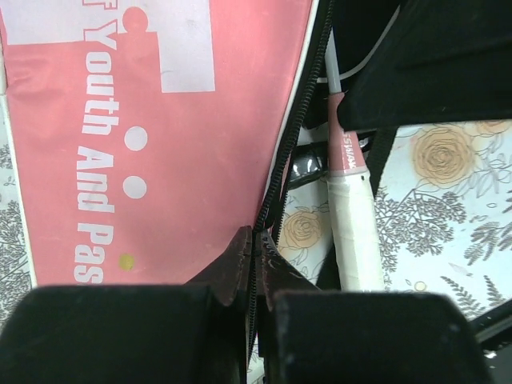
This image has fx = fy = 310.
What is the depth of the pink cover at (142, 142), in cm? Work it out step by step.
Physical size ~ 13.0 cm
Opposite edges: (14, 142), (274, 142)
Apparent size = 274 - 14 = 260 px
Distance from the camera = focal length * physical size / apparent size = 310 * 13.0 / 260 = 15.5 cm
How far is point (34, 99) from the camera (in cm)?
15.2
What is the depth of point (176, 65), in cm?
14.9
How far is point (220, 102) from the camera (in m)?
0.151
